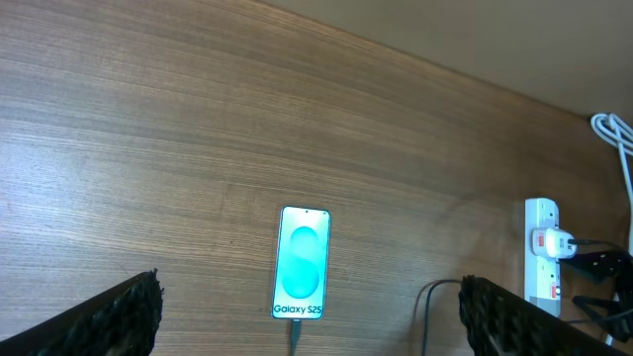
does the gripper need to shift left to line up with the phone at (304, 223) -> Yep
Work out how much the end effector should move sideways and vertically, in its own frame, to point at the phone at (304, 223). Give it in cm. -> 1.8 to the left and 17.8 down
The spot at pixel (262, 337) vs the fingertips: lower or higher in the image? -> Lower
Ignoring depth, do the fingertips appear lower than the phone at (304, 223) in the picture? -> Yep
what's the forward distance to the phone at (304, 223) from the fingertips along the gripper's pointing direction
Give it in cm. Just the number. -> 29.8
